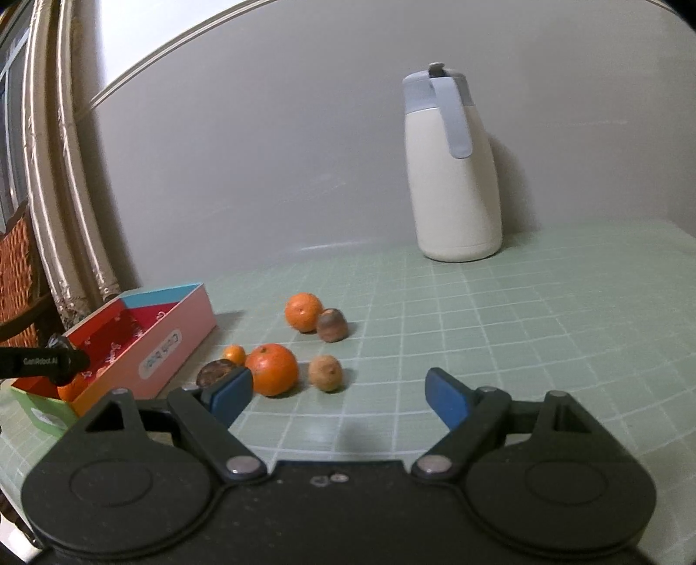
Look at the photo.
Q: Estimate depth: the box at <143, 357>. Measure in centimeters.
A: 25.9
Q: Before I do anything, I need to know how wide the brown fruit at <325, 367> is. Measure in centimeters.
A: 2.5
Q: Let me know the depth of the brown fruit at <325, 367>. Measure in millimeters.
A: 234
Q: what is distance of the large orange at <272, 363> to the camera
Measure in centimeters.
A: 23.6
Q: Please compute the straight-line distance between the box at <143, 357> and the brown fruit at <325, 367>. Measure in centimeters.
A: 17.4
